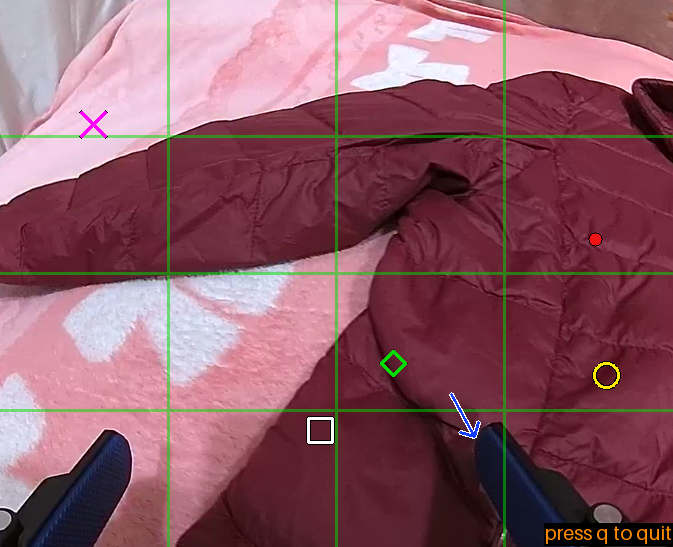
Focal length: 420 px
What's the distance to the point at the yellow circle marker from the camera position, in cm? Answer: ~13 centimeters
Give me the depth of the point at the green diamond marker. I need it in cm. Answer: ~14 centimeters
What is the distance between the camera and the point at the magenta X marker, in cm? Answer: ~35 centimeters
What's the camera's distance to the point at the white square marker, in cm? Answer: ~13 centimeters
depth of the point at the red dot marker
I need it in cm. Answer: ~18 centimeters
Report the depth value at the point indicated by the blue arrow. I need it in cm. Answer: ~12 centimeters
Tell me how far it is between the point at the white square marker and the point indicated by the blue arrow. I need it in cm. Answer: ~5 centimeters
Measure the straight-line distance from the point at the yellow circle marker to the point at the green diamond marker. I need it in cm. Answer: ~8 centimeters
